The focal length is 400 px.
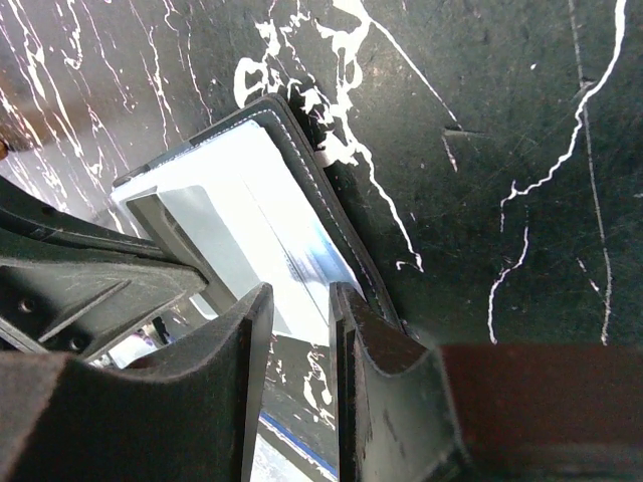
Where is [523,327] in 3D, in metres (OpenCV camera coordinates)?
(0.058, 0.024, 0.113)

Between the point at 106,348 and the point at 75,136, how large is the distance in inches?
6.15

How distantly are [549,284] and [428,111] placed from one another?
5.4 cm

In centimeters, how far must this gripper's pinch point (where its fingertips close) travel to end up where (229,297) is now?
6.7

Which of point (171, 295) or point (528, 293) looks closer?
point (528, 293)

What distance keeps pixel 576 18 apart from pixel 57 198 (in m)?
0.45

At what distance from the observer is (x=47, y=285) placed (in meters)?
0.18

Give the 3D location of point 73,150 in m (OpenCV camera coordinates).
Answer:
(-0.181, -0.069, 0.284)

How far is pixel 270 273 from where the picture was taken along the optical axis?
0.17 m

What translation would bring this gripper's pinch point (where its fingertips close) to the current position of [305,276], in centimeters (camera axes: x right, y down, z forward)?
(0.2, -0.4, 0.6)

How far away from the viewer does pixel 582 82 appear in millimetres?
74

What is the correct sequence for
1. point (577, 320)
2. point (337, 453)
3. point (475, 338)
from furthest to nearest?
point (337, 453), point (475, 338), point (577, 320)

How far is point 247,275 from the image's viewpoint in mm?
180

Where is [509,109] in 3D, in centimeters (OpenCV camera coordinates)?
(4.1, -2.9, 8.5)

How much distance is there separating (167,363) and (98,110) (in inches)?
7.88

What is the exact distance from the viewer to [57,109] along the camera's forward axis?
0.864ft

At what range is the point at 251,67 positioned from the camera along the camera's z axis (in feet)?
0.42

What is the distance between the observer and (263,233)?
6.07 inches

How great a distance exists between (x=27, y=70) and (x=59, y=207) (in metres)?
0.19

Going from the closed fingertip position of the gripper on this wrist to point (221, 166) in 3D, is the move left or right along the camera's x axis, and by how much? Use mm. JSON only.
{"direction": "left", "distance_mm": 28}

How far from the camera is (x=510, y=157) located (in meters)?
0.09

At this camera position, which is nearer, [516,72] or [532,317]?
[516,72]

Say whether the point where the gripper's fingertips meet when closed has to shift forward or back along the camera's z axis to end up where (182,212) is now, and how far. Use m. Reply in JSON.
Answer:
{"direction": "forward", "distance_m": 0.025}

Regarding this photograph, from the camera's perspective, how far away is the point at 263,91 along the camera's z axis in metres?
0.13

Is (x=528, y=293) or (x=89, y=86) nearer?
(x=528, y=293)

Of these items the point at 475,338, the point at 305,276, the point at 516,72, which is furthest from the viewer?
the point at 305,276

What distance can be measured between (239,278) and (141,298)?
0.175ft
